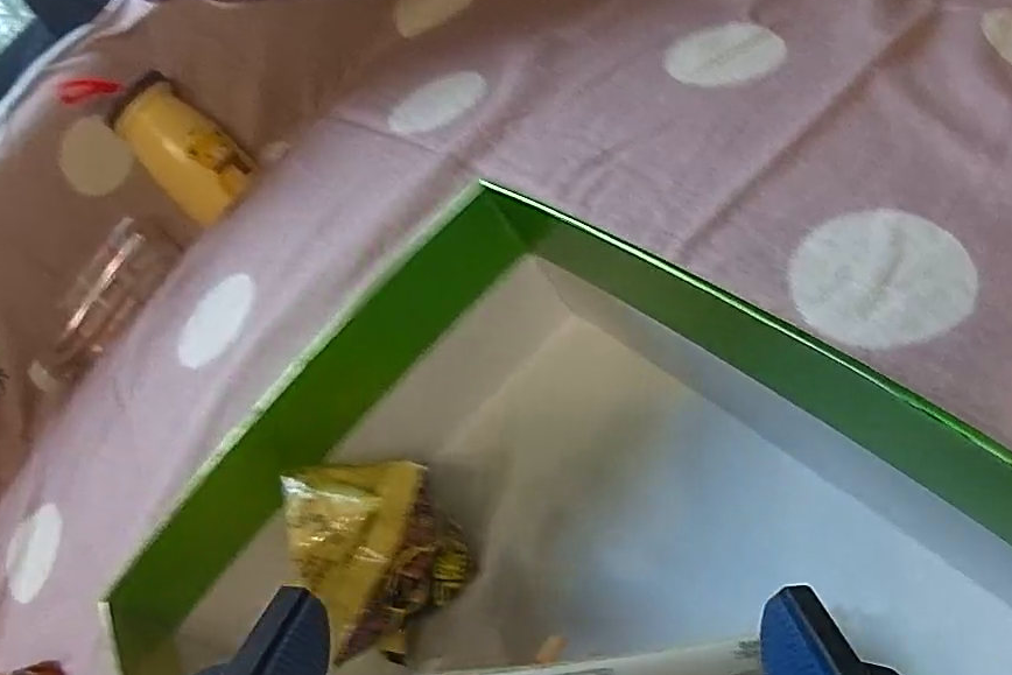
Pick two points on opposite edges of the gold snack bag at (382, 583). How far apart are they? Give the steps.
Physical size ≈ 6.2 cm
Opposite edges: (354, 464), (398, 650)
Size in the image = sqrt((398 - 354)^2 + (650 - 464)^2) = 191 px
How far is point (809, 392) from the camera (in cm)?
16.0
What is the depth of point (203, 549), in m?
0.228
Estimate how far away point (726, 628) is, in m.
0.190
